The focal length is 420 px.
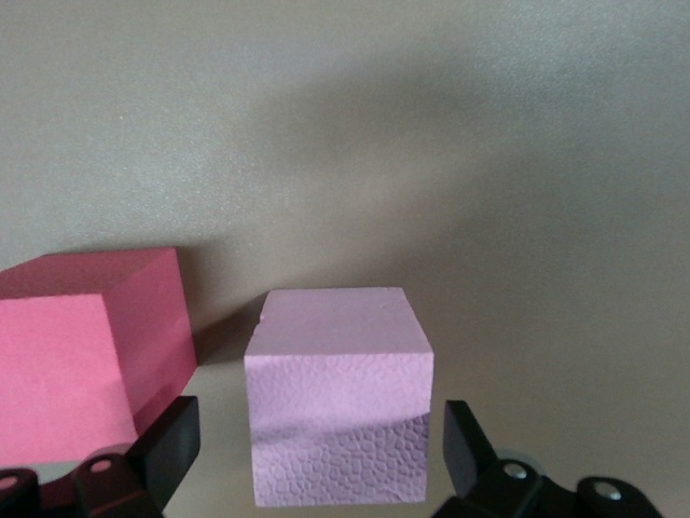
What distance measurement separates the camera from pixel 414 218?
0.600 feet

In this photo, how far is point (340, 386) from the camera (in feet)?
0.44

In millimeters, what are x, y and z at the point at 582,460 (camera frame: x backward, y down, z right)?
(-220, 105, 125)

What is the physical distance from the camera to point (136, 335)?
0.14 meters

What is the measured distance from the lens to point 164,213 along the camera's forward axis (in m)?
0.18

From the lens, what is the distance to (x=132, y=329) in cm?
14.1

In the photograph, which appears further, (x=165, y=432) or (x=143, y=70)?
(x=143, y=70)

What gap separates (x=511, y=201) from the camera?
18.2 centimetres

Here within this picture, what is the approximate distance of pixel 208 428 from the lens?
20.8 centimetres

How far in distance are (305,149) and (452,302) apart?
0.10 m

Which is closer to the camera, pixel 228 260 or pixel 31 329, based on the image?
pixel 31 329

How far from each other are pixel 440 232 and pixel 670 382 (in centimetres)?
14.5

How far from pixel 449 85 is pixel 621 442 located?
20.2 cm

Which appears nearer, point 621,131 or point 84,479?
point 84,479

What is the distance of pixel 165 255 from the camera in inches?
6.79

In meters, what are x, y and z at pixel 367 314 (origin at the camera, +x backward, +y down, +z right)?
(-0.164, 0.020, 0.007)

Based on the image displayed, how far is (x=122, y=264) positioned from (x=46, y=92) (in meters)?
0.08
